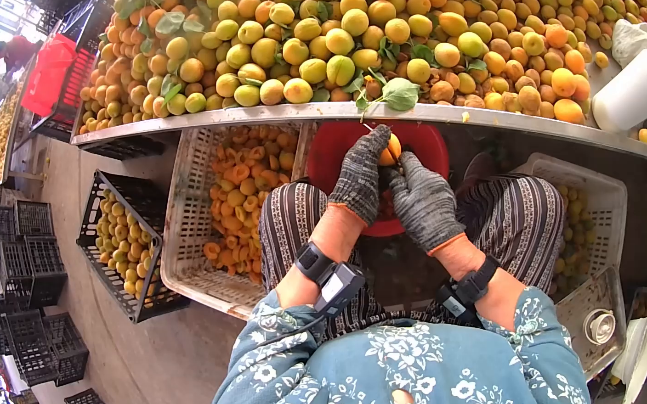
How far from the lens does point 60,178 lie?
4.212ft

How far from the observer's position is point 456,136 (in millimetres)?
802

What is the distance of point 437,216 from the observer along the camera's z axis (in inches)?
12.69

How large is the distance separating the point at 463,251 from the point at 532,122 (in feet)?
0.798

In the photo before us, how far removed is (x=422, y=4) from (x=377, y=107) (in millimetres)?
220

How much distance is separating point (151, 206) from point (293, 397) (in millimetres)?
938

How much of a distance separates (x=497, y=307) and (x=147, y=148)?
1247 millimetres

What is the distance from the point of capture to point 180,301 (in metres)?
0.894

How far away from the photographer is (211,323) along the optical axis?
0.915m

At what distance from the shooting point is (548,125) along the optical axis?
1.104ft

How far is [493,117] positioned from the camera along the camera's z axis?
34.8 cm

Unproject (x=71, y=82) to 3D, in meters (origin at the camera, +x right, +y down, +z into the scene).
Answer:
(-0.828, -0.394, 0.585)

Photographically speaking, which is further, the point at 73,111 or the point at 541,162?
the point at 73,111

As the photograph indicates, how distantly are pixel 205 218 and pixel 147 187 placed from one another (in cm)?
43.4

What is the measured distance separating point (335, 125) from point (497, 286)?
46.2cm

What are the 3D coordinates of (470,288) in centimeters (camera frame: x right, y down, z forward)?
(18.2, 10.7, 30.3)

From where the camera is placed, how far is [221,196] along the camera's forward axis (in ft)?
2.581

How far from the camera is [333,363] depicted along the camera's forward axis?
0.932 feet

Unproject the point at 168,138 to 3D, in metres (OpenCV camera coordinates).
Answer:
(-0.609, -0.251, 0.977)
